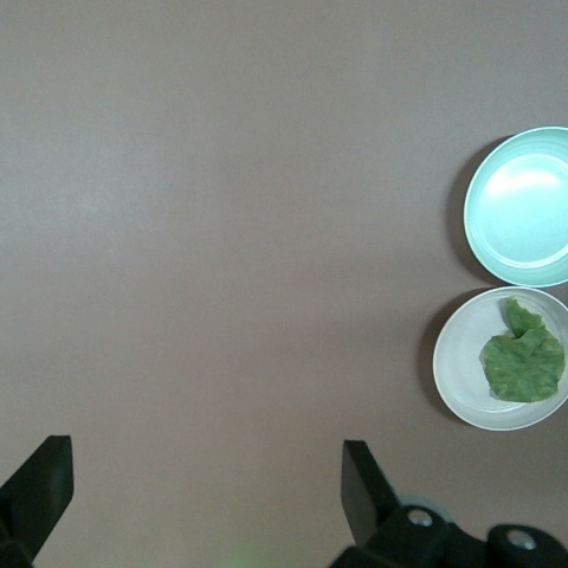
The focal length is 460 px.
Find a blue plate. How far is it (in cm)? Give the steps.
Pixel: (539, 194)
Edges: (537, 129), (537, 286)
Apparent span = 286 - 129 = 157 px
True span ≈ 19.6 cm
Depth = focal length · true span / apparent span = 460 · 19.6 / 157 = 57.4 cm
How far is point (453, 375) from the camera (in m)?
0.61
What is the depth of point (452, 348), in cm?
61.0
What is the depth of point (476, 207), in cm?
58.1
